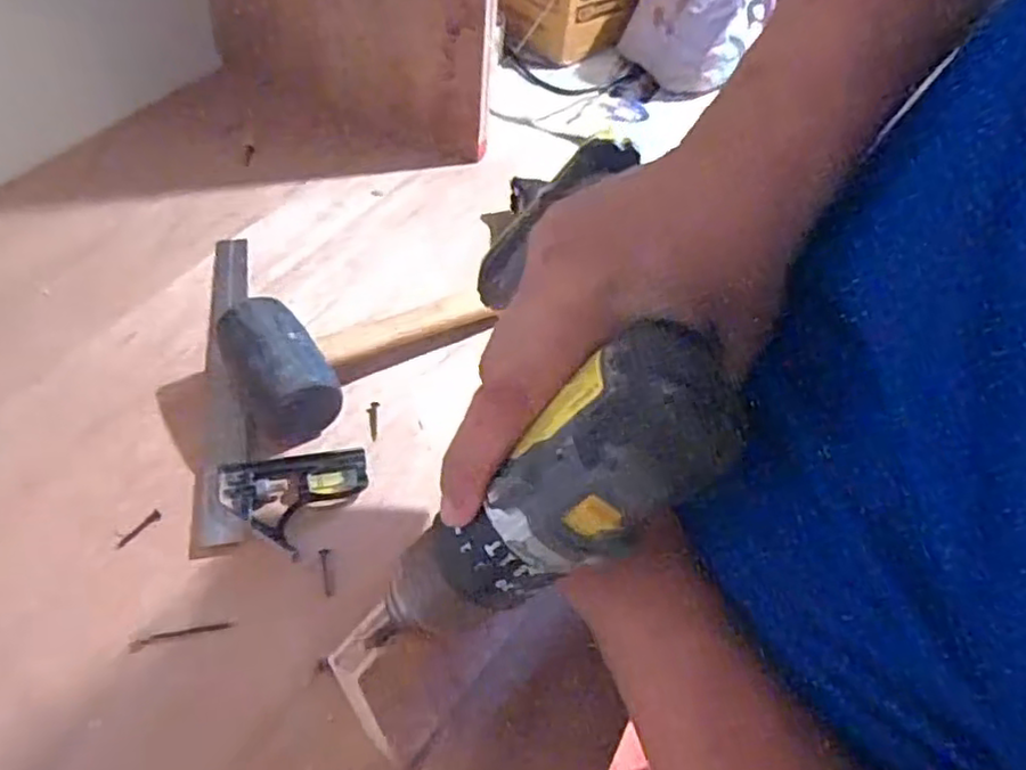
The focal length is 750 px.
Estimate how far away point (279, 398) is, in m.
0.54
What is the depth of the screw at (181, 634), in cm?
41.9
